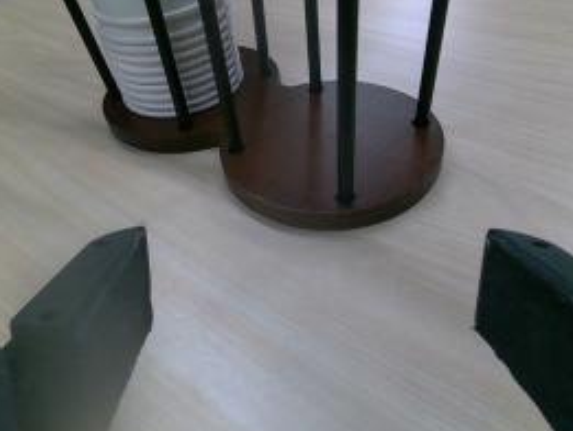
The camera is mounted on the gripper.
In camera coordinates, the spot at pixel (407, 223) has a depth of 203 mm.
Measured point to point, the spot at pixel (236, 337) and the spot at pixel (328, 355) are 34 mm apart.
The segment joining the spot at pixel (251, 64) and the spot at pixel (407, 223) has a length of 153 mm.
